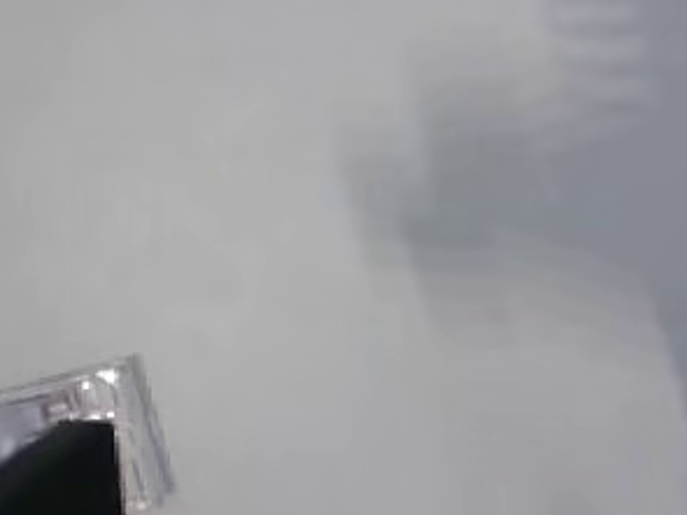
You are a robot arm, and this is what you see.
Estimate the camera's range to point 196,513. Measure in centimetres.
30.8 cm.
How far is point 301,362 located from point 255,408? Measure in centimetres.
1.7 cm.
how far point 327,10 from point 643,427
Measure in centimetres.
13.6 cm.
I want to know how far point 643,238 is from point 196,513. Measure in centimetres.
13.8 cm.
how far away is point 255,408 from the camera in this shot
Measure in centimetres.
30.2 cm.
What's the distance to point 643,427 from the camera position? Measure in centimetres.
29.5 cm.
Estimate how far from the lens point 606,455 is. Measure in centimetres.
29.7 cm.
